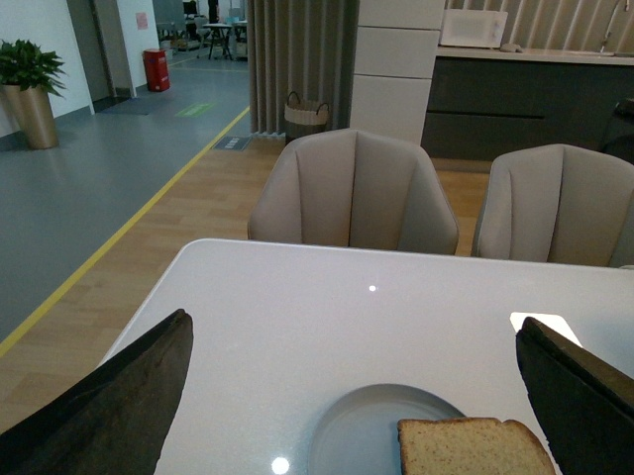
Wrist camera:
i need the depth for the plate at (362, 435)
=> ~0.445 m
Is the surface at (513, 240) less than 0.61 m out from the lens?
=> Nope
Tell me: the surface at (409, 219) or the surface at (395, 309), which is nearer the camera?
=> The surface at (395, 309)
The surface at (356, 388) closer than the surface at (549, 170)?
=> Yep
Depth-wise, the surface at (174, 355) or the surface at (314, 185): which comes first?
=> The surface at (174, 355)
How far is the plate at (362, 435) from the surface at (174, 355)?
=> ~0.414 m
